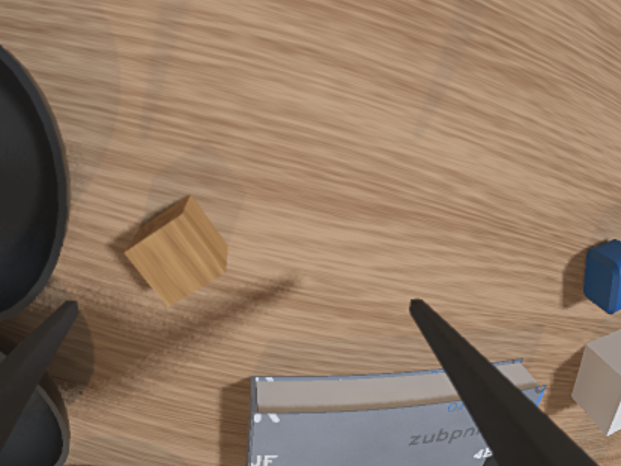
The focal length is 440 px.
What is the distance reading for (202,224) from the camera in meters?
0.148

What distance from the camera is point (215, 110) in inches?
5.79

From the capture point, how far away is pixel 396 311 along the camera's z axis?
18.6cm

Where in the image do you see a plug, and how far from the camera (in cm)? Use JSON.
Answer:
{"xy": [614, 274], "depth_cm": 17.3}

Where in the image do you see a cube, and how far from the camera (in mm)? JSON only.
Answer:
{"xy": [179, 251], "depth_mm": 138}

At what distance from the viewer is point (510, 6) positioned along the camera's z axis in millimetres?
149

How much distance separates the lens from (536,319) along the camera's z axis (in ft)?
0.666

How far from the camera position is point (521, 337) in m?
0.205

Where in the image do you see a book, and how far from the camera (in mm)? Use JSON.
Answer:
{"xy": [366, 459], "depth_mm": 183}

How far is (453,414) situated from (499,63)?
0.148 meters

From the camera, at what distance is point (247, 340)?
18.1 cm

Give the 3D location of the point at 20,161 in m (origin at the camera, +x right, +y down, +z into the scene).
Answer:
(-0.107, -0.025, 0.137)

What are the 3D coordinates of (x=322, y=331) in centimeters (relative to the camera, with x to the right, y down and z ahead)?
(0.6, 4.1, 18.4)

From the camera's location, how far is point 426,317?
0.376ft

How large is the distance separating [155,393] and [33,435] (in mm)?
71
